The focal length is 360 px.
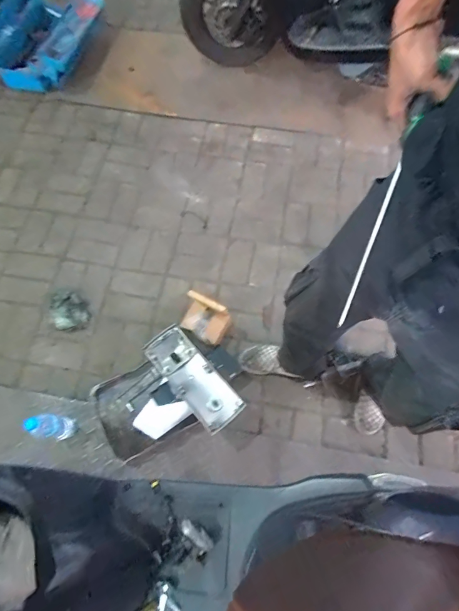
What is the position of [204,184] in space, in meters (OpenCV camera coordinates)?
(-0.114, -0.545, 1.630)

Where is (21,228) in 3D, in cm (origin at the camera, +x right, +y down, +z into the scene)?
(-86.9, -32.0, 151.4)

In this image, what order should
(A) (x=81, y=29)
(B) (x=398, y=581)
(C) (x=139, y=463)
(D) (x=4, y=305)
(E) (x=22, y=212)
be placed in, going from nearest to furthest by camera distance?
(B) (x=398, y=581) < (C) (x=139, y=463) < (D) (x=4, y=305) < (E) (x=22, y=212) < (A) (x=81, y=29)

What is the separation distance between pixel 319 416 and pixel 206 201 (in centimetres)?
99.3

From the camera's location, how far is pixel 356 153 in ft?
5.493

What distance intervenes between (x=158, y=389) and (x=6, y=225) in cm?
97.9

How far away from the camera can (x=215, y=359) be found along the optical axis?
1.261 meters

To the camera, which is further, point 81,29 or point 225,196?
point 81,29

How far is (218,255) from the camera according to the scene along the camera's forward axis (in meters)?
1.472

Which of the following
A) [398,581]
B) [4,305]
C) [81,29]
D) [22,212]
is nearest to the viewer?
[398,581]

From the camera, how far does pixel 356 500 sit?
0.736 meters

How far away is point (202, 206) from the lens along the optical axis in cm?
157.7

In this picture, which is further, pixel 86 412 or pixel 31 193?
pixel 31 193

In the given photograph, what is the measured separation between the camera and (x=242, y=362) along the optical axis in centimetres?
126.9

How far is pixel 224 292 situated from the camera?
4.591 feet

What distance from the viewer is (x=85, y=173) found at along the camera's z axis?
1653 mm

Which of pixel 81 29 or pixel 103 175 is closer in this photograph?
pixel 103 175

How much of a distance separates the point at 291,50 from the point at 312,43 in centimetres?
25.6

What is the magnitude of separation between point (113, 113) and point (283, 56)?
87.8 centimetres

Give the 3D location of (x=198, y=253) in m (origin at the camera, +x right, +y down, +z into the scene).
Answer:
(-0.127, -0.212, 1.485)

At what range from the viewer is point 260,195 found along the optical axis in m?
1.596

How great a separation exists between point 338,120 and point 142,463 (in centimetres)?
169.3

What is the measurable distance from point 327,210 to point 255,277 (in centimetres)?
48.3
